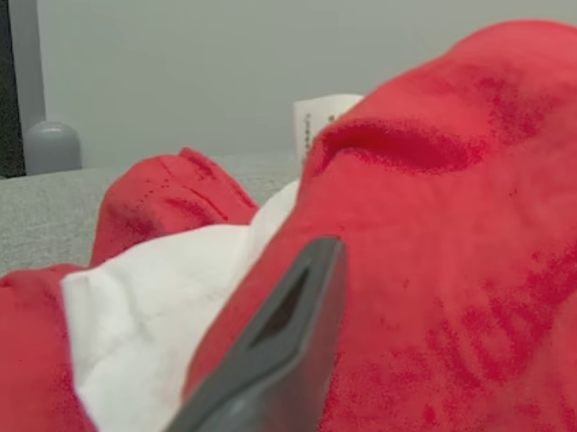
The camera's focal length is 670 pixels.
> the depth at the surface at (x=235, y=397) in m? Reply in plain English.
The depth of the surface at (x=235, y=397) is 0.080 meters.
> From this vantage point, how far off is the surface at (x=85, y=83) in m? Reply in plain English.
The surface at (x=85, y=83) sits 0.611 meters from the camera.
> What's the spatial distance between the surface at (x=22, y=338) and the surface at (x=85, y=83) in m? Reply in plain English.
As the crow flies, the surface at (x=22, y=338) to the surface at (x=85, y=83) is 0.456 meters.
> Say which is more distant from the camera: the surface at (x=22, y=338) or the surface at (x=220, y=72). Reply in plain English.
As for the surface at (x=22, y=338) and the surface at (x=220, y=72), the farther away is the surface at (x=220, y=72).
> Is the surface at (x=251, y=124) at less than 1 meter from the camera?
Yes.
